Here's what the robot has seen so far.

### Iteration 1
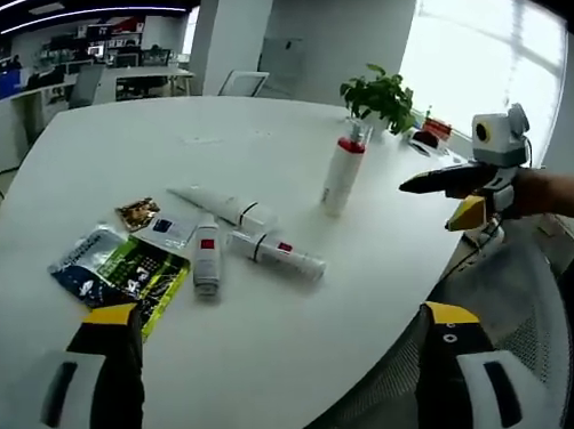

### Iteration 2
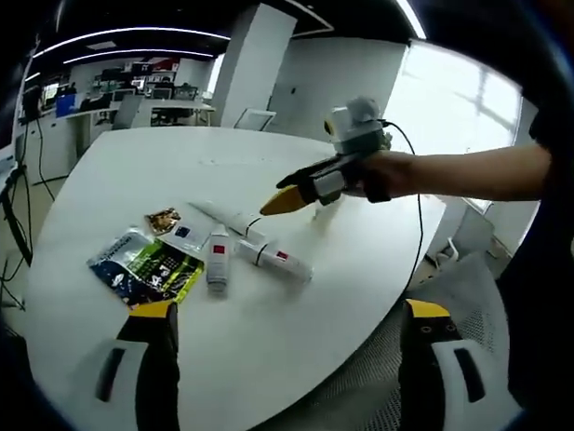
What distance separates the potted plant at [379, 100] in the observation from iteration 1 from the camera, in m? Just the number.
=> 0.927
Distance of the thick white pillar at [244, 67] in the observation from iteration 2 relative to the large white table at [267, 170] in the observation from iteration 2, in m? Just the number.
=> 2.567
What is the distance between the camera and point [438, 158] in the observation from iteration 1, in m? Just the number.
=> 1.121
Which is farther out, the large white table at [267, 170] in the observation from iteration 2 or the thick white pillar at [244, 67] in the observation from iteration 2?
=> thick white pillar
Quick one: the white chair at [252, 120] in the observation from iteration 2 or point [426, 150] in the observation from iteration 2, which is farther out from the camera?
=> point [426, 150] in the observation from iteration 2
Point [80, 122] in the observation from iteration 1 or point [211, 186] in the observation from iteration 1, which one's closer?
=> point [211, 186] in the observation from iteration 1
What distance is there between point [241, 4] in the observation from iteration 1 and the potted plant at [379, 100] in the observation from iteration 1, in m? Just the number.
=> 2.434
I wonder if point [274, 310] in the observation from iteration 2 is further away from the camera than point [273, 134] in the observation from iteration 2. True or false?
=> false
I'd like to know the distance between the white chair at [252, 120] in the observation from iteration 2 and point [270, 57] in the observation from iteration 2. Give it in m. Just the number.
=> 1.985
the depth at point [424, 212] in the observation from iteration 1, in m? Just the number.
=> 0.512
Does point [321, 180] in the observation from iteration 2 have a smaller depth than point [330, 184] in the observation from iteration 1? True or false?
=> true
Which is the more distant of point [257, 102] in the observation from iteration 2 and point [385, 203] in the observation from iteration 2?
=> point [257, 102] in the observation from iteration 2
